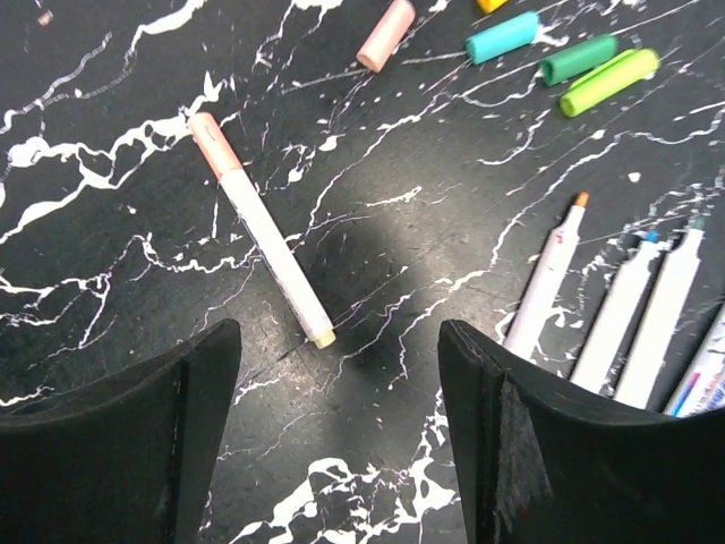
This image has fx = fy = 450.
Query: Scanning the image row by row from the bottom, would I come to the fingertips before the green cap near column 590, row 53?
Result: yes
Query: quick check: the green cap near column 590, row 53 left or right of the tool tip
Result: right
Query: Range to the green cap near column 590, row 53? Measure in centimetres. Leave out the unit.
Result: 19.7
